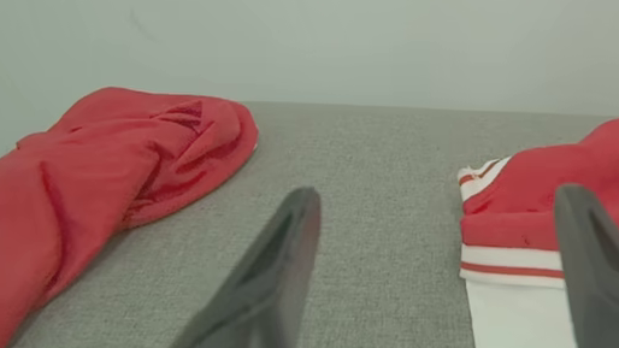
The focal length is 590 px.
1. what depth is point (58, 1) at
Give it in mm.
about 673 mm
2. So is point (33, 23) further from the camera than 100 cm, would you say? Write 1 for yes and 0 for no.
0
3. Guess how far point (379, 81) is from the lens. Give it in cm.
about 63.9 cm
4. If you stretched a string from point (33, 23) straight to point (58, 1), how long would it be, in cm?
about 4.1 cm
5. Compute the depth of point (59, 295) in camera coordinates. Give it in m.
about 0.300 m
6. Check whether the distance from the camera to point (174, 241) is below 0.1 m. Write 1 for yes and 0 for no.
0
